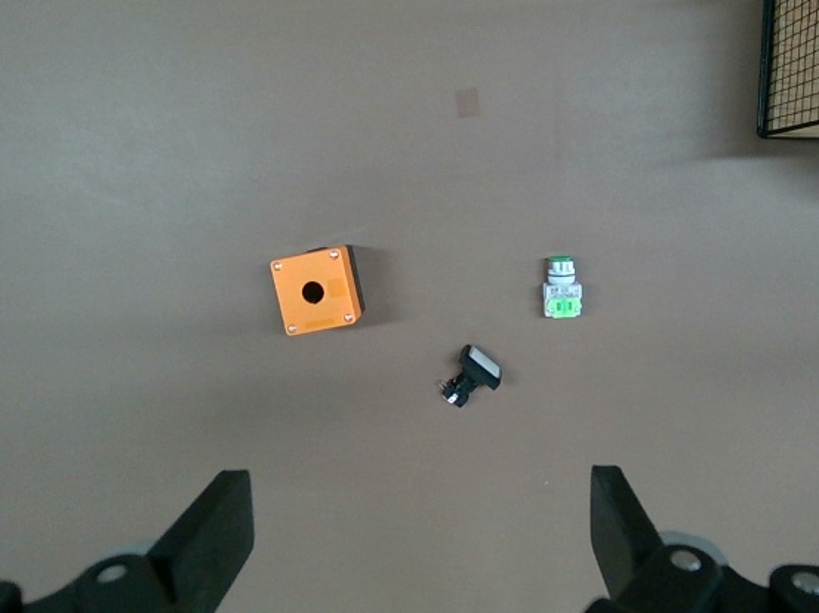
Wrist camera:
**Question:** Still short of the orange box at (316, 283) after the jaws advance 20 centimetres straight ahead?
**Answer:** Yes.

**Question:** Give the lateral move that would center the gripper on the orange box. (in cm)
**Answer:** Left 13.3 centimetres.

